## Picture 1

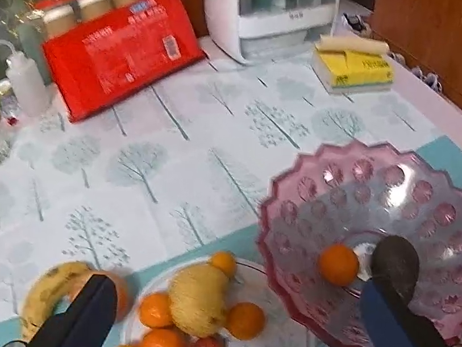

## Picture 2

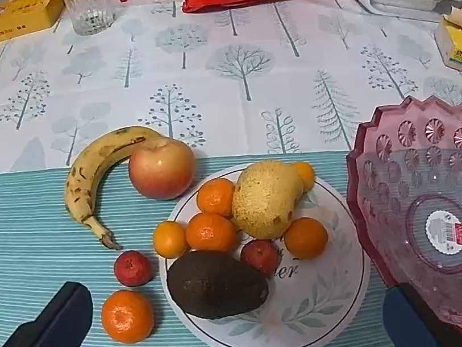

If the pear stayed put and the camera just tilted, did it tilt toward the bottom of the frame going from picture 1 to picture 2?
yes
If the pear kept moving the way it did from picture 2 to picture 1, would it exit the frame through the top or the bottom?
the bottom
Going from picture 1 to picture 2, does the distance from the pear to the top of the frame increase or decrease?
decrease
